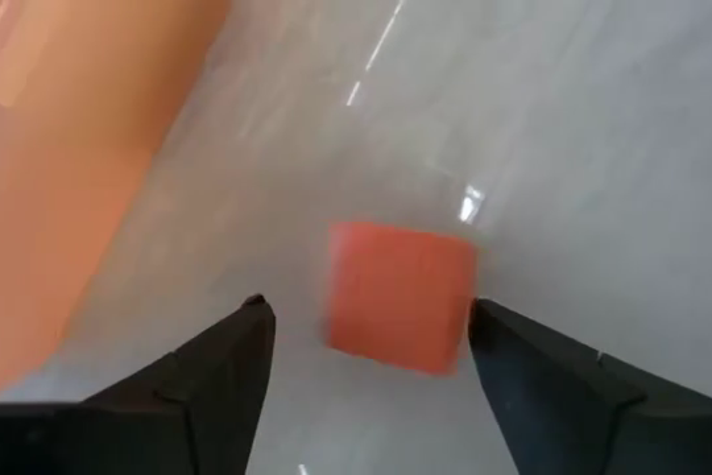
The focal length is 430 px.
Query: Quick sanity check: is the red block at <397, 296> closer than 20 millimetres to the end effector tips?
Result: Yes.
